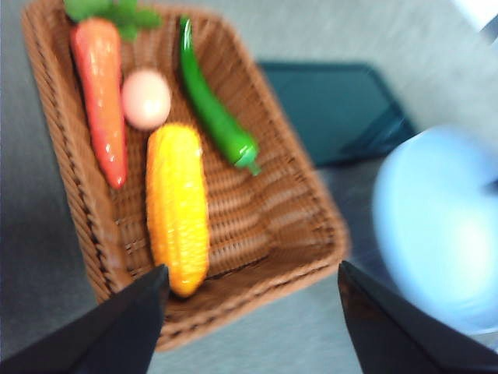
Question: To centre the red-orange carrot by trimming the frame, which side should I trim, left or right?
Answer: Right.

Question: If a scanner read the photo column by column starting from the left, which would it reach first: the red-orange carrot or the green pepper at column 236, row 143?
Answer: The red-orange carrot.

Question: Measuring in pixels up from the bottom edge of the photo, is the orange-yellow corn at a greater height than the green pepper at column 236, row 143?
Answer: No.

